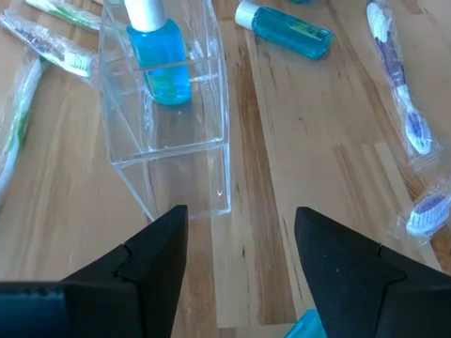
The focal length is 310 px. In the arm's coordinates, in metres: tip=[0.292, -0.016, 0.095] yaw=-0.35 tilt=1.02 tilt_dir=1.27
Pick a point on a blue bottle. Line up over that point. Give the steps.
Blue bottle: at (154, 32)
Where the gripper would land: (247, 294)
Offset right in the picture ≈ -0.051 m
Offset up in the picture ≈ 0.137 m
Picture right, in the arm's axes = (cos(yaw), sin(yaw)) = (cos(-0.35), sin(-0.35)) = (0.939, -0.343)
Picture up, in the arm's axes = (-sin(yaw), cos(yaw)) = (0.343, 0.939)
Move = offset right × picture right + offset up × picture up = -0.051 × (0.939, -0.343) + 0.137 × (0.343, 0.939) = (-0.001, 0.146) m
New position = tip + move = (0.292, -0.016) + (-0.001, 0.146) = (0.291, 0.130) m
Distance to move = √((-0.001)² + 0.146²) = 0.146 m
Lined up to begin with (within 0.02 m)? 0.146 ≥ 0.02, so no
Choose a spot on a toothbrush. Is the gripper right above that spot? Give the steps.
Toothbrush: at (54, 47)
Where the gripper would land: (247, 294)
Offset right in the picture ≈ -0.165 m
Offset up in the picture ≈ 0.207 m
Picture right, in the arm's axes = (cos(yaw), sin(yaw)) = (cos(-0.35), sin(-0.35)) = (0.939, -0.343)
Picture up, in the arm's axes = (-sin(yaw), cos(yaw)) = (0.343, 0.939)
Move = offset right × picture right + offset up × picture up = -0.165 × (0.939, -0.343) + 0.207 × (0.343, 0.939) = (-0.084, 0.251) m
New position = tip + move = (0.292, -0.016) + (-0.084, 0.251) = (0.208, 0.235) m
Distance to move = √((-0.084)² + 0.251²) = 0.265 m
Lined up (within 0.02 m)? 0.265 ≥ 0.02, so no
